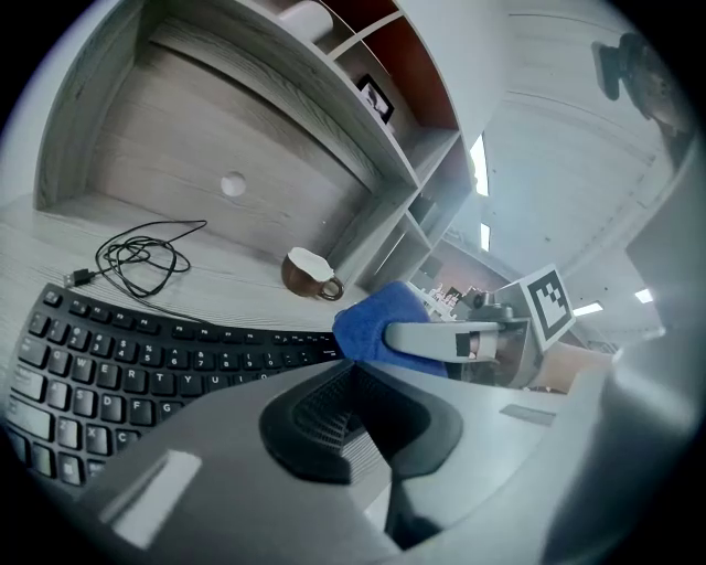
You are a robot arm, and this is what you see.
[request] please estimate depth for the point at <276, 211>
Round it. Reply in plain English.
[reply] Looks like 35 cm.
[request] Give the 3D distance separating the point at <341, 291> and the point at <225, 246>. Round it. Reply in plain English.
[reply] Close to 26 cm.
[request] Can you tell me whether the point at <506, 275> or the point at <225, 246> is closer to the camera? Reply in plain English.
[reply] The point at <225, 246>, it seems.
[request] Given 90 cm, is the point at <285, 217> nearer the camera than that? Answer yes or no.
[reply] Yes.
